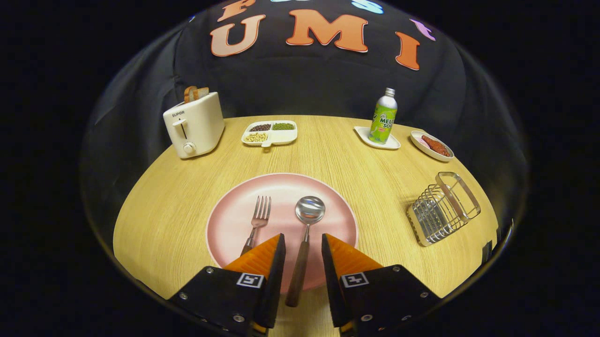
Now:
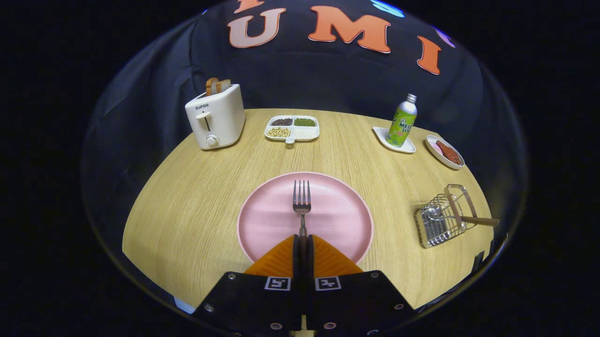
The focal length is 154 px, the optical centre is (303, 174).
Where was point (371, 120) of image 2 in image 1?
[352, 121]
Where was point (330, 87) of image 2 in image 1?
[309, 92]
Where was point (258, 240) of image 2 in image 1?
[229, 244]
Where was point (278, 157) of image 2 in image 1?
[254, 162]
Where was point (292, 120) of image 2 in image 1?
[271, 126]
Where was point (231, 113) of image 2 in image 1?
[207, 120]
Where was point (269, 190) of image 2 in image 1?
[241, 193]
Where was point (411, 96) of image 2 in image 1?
[389, 90]
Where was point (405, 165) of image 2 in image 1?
[391, 161]
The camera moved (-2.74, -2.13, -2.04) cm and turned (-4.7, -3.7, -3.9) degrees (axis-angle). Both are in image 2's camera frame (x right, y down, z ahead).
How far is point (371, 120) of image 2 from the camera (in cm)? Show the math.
Match in image 1: (352, 121)
Lens distortion: too large to triangulate
Estimated depth ≈ 55.4 cm
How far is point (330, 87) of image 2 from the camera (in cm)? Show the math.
Match in image 1: (309, 92)
Lens distortion: too large to triangulate
Estimated depth ≈ 57.0 cm
